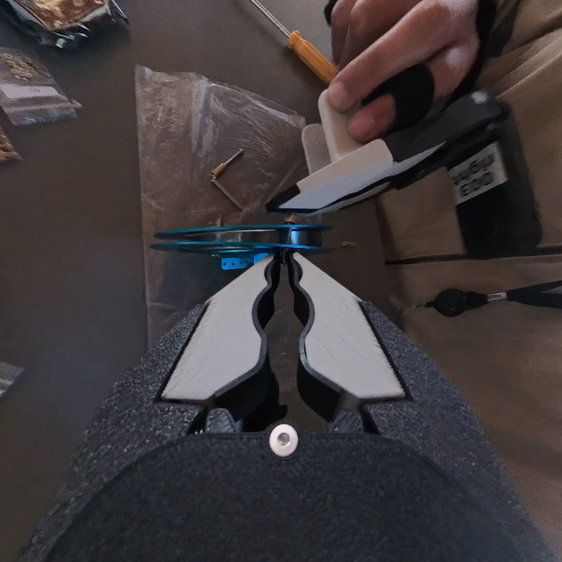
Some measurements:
Depth of the spot at [136, 40] from the viewer? Use mm. Number only.
230
what is distance of the brown table at [68, 236] to the camera
Use mm. Number only.
191
What's the camera depth reading for the blue disc assembly at [241, 238]? Use mm. Number only.
137
